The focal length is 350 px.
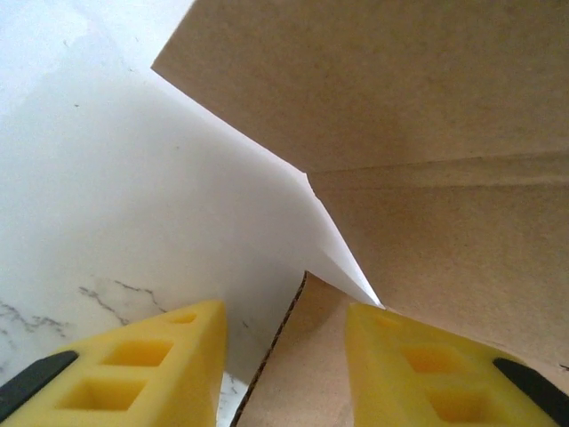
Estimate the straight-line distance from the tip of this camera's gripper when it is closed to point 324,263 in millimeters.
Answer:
24

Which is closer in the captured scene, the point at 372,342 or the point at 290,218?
the point at 372,342

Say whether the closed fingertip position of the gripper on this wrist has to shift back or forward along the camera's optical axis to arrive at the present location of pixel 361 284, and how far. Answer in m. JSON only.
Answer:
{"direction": "forward", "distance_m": 0.024}

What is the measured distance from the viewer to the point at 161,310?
86 millimetres

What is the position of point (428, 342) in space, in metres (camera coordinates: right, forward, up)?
(0.030, 0.071, -0.027)

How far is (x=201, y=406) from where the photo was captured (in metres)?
0.073

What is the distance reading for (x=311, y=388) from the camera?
0.110 metres

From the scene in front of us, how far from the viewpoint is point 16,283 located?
0.233 ft

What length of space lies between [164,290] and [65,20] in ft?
0.207

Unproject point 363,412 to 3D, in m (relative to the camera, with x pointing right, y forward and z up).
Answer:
(0.018, 0.076, -0.044)

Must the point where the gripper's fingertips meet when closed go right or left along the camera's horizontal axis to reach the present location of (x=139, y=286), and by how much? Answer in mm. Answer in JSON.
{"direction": "left", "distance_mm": 36}

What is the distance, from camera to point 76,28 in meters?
0.073

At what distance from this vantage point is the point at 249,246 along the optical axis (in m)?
0.097

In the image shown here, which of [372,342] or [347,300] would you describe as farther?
[347,300]

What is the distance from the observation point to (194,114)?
0.286ft

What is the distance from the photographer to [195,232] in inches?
3.51

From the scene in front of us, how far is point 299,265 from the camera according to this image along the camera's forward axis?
4.17 inches

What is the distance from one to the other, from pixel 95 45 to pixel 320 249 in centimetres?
7.9

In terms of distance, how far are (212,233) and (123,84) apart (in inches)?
1.62

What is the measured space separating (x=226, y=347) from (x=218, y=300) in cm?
1.4

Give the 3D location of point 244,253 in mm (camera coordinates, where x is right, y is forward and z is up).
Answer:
(-11, 96, -11)

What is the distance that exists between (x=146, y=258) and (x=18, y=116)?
3.9 centimetres

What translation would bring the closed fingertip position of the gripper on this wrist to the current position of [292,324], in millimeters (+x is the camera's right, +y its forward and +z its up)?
(2, 10, -4)

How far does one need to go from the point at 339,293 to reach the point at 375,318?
0.108 ft
